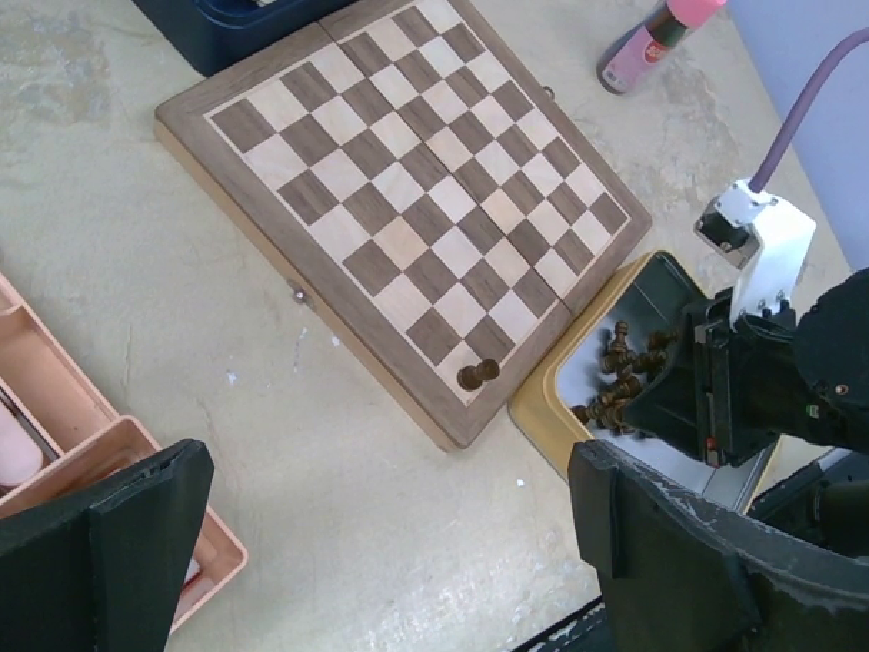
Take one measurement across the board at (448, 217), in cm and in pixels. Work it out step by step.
Actual span ~ 28.3 cm
Opposite edges: (288, 40), (556, 337)
Span in the image = sqrt((556 - 288)**2 + (337 - 40)**2) = 400 px
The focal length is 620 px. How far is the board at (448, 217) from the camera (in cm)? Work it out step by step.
Distance = focal length * actual span / span in the image = 620 * 28.3 / 400 = 43.9 cm
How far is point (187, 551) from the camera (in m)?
0.133
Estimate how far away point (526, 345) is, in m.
0.442
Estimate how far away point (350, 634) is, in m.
0.363
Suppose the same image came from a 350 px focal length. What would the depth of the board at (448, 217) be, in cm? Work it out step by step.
Distance = focal length * actual span / span in the image = 350 * 28.3 / 400 = 24.8 cm
